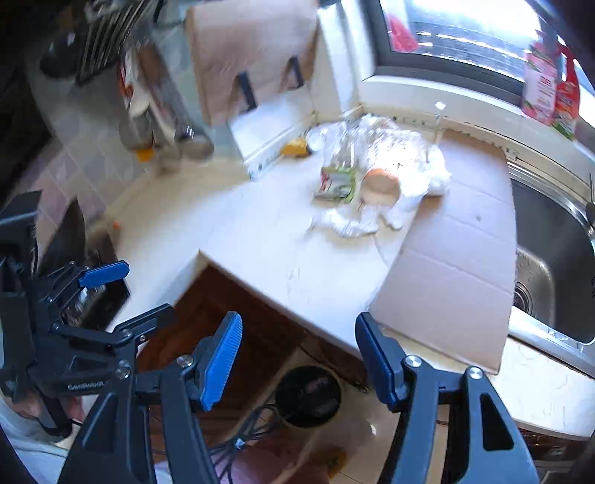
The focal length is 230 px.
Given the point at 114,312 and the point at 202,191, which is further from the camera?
the point at 202,191

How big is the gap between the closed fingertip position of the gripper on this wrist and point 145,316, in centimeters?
11.2

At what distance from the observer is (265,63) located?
30.1 cm

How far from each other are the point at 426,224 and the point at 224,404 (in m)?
0.793

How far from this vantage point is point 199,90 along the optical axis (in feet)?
0.847

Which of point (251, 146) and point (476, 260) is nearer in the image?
point (476, 260)

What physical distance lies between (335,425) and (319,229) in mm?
811

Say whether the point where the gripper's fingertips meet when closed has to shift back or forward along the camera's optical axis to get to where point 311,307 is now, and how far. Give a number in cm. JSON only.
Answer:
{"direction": "forward", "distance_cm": 12.1}

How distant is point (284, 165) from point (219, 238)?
0.209 m

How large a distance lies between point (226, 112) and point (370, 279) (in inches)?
13.76

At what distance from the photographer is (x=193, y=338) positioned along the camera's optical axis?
17.32 inches

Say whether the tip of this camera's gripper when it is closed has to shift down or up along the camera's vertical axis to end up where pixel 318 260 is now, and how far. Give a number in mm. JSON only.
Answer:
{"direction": "up", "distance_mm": 30}

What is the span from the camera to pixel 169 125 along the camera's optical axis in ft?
1.318

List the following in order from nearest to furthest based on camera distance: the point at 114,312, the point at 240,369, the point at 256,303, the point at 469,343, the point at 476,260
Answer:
the point at 469,343 < the point at 476,260 < the point at 114,312 < the point at 256,303 < the point at 240,369

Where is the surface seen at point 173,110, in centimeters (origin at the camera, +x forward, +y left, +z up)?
(37.9, 28.1, 32.4)

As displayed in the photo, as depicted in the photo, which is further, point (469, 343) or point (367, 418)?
point (367, 418)

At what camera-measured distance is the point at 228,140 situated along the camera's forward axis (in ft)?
1.333

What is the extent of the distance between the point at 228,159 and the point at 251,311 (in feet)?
1.239

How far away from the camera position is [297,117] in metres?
0.494

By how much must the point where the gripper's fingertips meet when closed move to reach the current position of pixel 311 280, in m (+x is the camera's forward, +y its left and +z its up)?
(0.143, -0.014, 0.006)

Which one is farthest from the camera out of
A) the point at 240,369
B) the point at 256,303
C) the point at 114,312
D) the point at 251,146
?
the point at 240,369

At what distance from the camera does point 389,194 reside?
0.293 meters

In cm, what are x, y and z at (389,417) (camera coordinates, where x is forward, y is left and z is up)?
(66.4, -35.2, -62.4)

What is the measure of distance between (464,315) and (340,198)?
0.806 ft

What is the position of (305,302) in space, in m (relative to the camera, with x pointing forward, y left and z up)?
(0.255, -0.008, -0.054)

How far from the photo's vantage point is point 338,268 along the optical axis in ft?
0.890

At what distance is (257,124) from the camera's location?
0.418m
